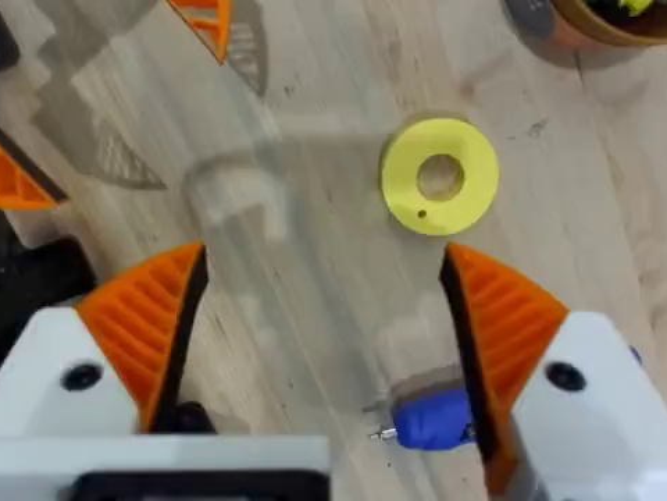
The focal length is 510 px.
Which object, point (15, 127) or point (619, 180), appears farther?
point (619, 180)

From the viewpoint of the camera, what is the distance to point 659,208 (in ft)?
1.389

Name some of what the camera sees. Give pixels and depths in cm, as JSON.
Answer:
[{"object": "flat yellow disc", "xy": [439, 176], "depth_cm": 40.1}]

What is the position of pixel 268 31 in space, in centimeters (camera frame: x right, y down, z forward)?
(-4.7, -16.0, 36.7)

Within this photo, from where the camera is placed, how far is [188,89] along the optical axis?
372mm

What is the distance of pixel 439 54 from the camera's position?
38.1 centimetres

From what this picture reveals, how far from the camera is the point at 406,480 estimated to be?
18.37 inches

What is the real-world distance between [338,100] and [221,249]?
0.483ft

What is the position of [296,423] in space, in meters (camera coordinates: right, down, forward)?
(-0.032, 0.151, 0.444)

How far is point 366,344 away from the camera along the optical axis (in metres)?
0.432

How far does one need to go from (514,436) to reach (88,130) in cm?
37.2

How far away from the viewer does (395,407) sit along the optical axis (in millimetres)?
448

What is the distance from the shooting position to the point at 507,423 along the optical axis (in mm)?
107

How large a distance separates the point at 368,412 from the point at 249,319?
0.134 meters

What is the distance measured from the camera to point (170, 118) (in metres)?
0.376

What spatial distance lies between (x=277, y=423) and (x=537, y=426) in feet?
1.217

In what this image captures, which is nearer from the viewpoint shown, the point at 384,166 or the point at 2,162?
the point at 2,162

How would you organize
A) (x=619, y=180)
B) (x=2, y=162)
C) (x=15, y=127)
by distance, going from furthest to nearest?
(x=619, y=180), (x=15, y=127), (x=2, y=162)
